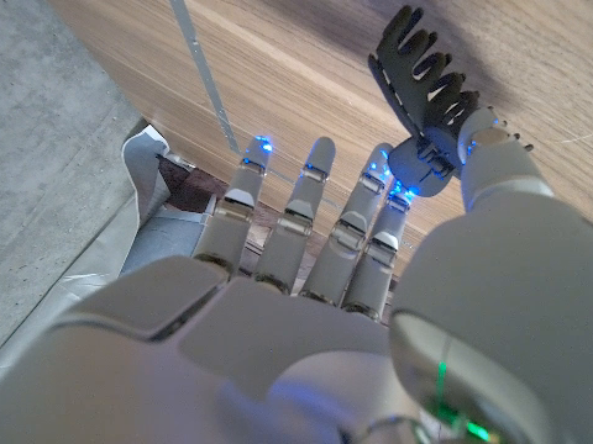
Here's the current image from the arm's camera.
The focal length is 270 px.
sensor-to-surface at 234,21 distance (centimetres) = 24.0
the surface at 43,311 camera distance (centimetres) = 60.9
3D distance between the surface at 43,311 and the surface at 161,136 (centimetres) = 39.1
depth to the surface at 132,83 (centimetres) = 47.9
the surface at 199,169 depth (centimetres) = 75.3
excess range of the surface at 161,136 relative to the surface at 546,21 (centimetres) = 54.2
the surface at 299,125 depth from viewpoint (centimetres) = 32.0
